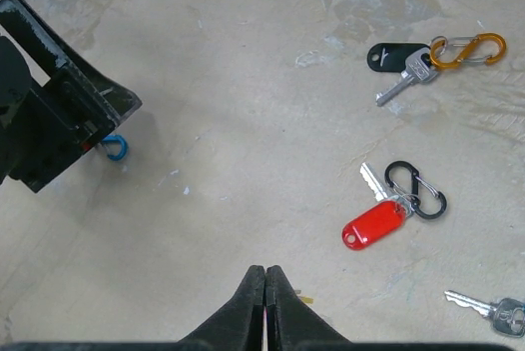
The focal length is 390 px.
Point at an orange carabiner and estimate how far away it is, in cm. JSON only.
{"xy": [439, 42], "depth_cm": 28.4}
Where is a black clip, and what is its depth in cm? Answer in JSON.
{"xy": [413, 196], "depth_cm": 28.0}
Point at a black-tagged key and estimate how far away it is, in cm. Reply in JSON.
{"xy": [386, 57], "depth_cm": 30.0}
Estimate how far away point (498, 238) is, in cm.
26.6
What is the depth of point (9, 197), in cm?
41.0
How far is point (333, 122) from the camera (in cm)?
31.1
